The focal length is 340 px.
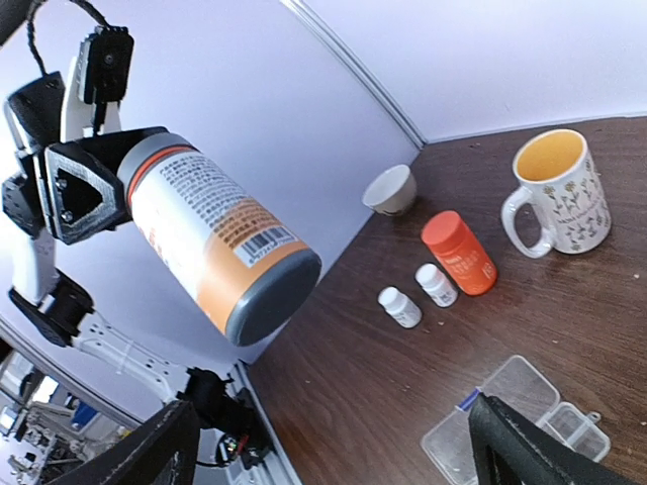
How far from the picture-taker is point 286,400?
53.7 cm

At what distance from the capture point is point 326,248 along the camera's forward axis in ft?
2.687

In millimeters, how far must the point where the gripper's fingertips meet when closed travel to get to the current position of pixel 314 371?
479

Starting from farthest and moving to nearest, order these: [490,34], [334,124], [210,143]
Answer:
[334,124], [210,143], [490,34]

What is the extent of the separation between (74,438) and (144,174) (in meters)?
1.404

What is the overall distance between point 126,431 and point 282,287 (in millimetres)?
994

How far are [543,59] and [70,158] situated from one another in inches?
25.04

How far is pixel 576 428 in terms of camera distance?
0.213 m

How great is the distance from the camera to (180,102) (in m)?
0.641

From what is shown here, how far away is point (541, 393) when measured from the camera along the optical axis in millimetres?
263

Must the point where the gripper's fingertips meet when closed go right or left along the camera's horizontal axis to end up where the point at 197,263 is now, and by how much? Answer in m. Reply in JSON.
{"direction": "left", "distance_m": 0.052}

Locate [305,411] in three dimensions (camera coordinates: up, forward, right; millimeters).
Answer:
(-266, 487, -35)

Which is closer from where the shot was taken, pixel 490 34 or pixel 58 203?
pixel 58 203

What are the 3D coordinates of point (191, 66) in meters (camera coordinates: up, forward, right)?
(0.376, 0.638, -0.296)

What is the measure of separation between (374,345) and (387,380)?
0.074 m

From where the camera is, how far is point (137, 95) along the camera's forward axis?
599mm

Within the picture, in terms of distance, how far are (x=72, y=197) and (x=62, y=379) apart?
0.677 m

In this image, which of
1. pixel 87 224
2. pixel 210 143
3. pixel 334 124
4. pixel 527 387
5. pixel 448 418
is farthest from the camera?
pixel 334 124

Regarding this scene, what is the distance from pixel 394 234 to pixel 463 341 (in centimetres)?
31.1

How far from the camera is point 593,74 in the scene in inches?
15.21

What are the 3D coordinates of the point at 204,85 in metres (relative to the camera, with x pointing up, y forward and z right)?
(0.334, 0.657, -0.267)

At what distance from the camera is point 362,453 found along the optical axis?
362 mm

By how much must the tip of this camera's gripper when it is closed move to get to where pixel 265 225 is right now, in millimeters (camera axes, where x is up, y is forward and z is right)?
(60, 38, -26)

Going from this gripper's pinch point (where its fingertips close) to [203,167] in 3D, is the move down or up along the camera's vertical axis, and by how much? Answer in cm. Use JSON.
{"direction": "up", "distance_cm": 8.7}

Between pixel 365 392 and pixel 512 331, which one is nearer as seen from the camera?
pixel 512 331

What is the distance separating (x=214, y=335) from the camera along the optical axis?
2.391 ft

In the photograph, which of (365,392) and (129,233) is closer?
(365,392)
